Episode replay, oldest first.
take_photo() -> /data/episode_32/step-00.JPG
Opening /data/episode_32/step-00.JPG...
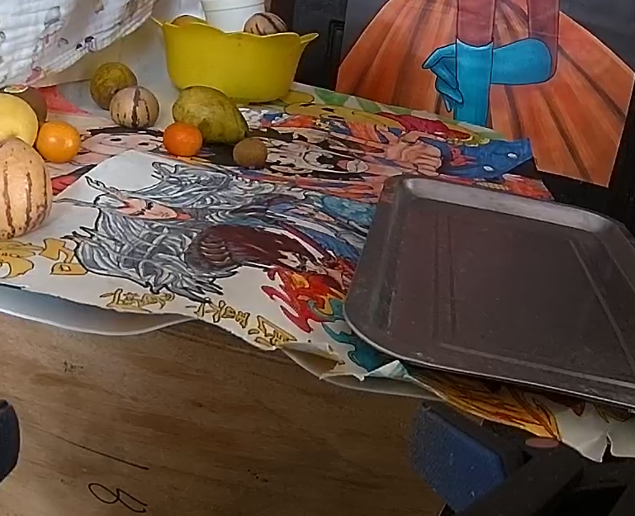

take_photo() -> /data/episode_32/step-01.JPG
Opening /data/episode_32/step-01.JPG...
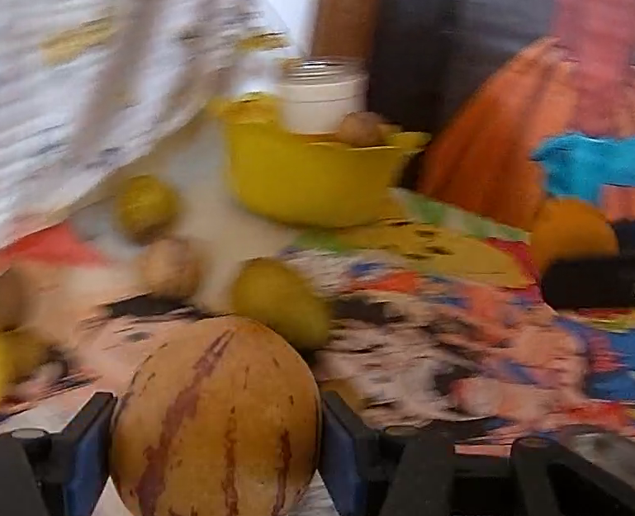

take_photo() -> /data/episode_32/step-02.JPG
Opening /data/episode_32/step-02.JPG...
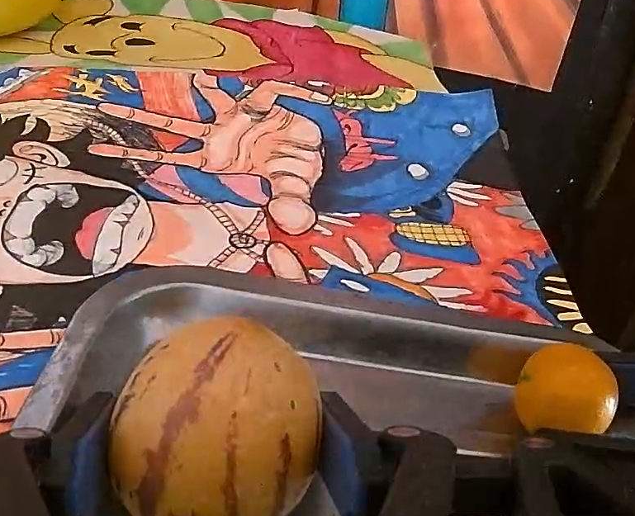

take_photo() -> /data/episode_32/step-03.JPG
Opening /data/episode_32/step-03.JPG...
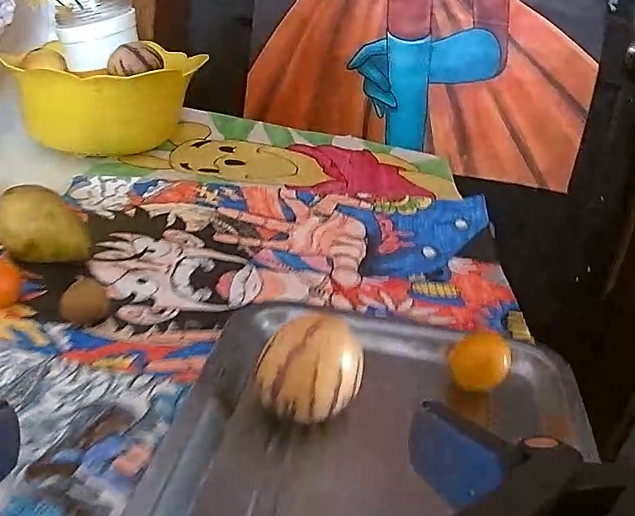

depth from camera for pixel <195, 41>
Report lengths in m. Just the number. 0.926
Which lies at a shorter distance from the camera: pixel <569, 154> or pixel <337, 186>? pixel <337, 186>
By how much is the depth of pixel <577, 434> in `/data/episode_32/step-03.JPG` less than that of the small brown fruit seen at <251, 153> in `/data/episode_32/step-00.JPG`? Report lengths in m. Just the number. 0.203
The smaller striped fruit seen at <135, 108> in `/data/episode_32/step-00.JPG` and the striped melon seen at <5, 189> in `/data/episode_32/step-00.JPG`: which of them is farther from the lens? smaller striped fruit
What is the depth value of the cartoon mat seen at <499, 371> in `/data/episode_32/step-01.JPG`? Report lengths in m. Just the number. 0.421
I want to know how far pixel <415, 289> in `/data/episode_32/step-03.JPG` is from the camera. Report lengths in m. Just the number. 0.442
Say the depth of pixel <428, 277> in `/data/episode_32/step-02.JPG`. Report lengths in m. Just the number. 0.254
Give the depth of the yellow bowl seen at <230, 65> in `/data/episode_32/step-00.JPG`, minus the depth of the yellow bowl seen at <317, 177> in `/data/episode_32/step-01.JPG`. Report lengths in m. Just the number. 0.175
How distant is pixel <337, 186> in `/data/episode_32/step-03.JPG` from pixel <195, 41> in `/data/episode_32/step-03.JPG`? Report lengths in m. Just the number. 0.468
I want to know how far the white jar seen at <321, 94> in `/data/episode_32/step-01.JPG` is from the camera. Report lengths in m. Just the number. 0.551
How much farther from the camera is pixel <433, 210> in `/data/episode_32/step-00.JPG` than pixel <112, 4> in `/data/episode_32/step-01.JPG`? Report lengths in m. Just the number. 0.129
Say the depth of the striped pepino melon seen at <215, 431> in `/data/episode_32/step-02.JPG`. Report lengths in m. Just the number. 0.115
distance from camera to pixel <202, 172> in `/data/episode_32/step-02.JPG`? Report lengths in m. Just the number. 0.292
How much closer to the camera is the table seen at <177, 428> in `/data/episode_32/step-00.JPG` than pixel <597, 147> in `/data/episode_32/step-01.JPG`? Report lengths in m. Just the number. 0.497
